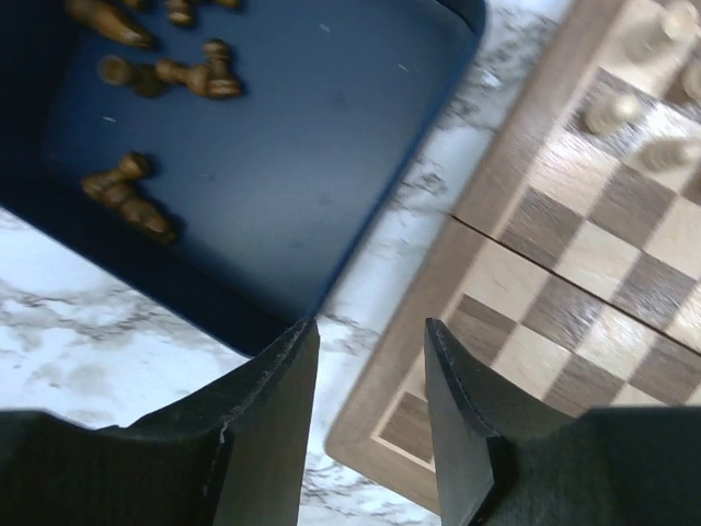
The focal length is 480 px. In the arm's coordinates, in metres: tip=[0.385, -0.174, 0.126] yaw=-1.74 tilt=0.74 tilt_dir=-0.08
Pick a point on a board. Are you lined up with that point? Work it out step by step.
Board: pixel (625, 290)
Where the gripper would land, going straight down: (393, 275)
Gap right in the picture ≈ 0.112 m
Gap up in the picture ≈ -0.002 m
Picture right, in the arm's axes = (cos(yaw), sin(yaw)) = (cos(-1.74), sin(-1.74)) = (-0.168, -0.986)
Picture up, in the arm's axes = (-sin(yaw), cos(yaw)) = (0.986, -0.168)
Move = gap right × picture right + gap up × picture up = 0.112 × (-0.168, -0.986) + (-0.002) × (0.986, -0.168) = (-0.021, -0.110) m
Target = tip + move = (0.385, -0.174) + (-0.021, -0.110) = (0.364, -0.284) m
Length of the move = √((-0.021)² + (-0.110)²) = 0.112 m
Lined up (within 0.02 m)? 0.112 ≥ 0.02, so no
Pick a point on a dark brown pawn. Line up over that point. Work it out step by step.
Dark brown pawn: pixel (123, 73)
Where the gripper would land, going straight down: (393, 275)
Gap right in the picture ≈ -0.124 m
Gap up in the picture ≈ 0.098 m
Picture right, in the arm's axes = (cos(yaw), sin(yaw)) = (cos(-1.74), sin(-1.74)) = (-0.168, -0.986)
Picture up, in the arm's axes = (-sin(yaw), cos(yaw)) = (0.986, -0.168)
Move = gap right × picture right + gap up × picture up = -0.124 × (-0.168, -0.986) + 0.098 × (0.986, -0.168) = (0.117, 0.106) m
Target = tip + move = (0.385, -0.174) + (0.117, 0.106) = (0.502, -0.068) m
Length of the move = √(0.117² + 0.106²) = 0.158 m
Already lined up (within 0.02 m)? 0.158 ≥ 0.02, so no
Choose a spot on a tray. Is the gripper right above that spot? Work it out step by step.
Tray: pixel (280, 161)
Where the gripper would land, going straight down: (393, 275)
Gap right in the picture ≈ -0.060 m
Gap up in the picture ≈ 0.060 m
Picture right, in the arm's axes = (cos(yaw), sin(yaw)) = (cos(-1.74), sin(-1.74)) = (-0.168, -0.986)
Picture up, in the arm's axes = (-sin(yaw), cos(yaw)) = (0.986, -0.168)
Move = gap right × picture right + gap up × picture up = -0.060 × (-0.168, -0.986) + 0.060 × (0.986, -0.168) = (0.069, 0.049) m
Target = tip + move = (0.385, -0.174) + (0.069, 0.049) = (0.454, -0.125) m
Length of the move = √(0.069² + 0.049²) = 0.085 m
Lined up (within 0.02 m)? 0.085 ≥ 0.02, so no
